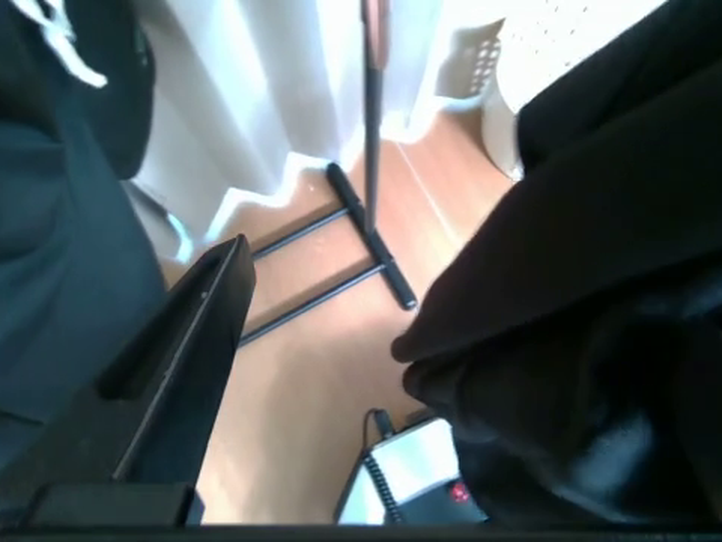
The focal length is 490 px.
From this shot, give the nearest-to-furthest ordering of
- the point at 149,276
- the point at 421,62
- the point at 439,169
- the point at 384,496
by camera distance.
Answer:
the point at 149,276 < the point at 384,496 < the point at 421,62 < the point at 439,169

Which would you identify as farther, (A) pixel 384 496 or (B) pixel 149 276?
(A) pixel 384 496

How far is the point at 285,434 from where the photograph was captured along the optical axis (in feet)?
3.628

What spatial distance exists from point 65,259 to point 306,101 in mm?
660

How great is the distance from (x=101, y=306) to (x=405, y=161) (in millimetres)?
933

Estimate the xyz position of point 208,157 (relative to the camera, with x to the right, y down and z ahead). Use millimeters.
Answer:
(-309, -233, 1036)

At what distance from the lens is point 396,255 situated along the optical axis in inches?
47.35

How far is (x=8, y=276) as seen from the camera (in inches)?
14.17

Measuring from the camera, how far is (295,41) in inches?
31.74

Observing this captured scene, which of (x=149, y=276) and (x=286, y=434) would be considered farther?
(x=286, y=434)

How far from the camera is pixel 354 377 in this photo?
113.3cm

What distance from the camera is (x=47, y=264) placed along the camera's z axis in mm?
398

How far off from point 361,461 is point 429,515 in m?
0.145

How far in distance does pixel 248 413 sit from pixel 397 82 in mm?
797

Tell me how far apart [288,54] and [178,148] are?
26.3cm

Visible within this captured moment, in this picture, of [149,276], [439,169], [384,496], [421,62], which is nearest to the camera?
[149,276]

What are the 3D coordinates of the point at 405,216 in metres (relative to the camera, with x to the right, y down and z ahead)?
(0.113, -0.138, 1.227)

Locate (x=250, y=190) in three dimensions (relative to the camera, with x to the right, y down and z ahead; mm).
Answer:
(-259, -192, 1197)

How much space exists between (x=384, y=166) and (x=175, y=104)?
1.855 ft

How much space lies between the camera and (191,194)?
106.3 cm

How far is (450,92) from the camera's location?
1.239 metres

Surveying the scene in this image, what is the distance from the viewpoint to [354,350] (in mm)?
1148
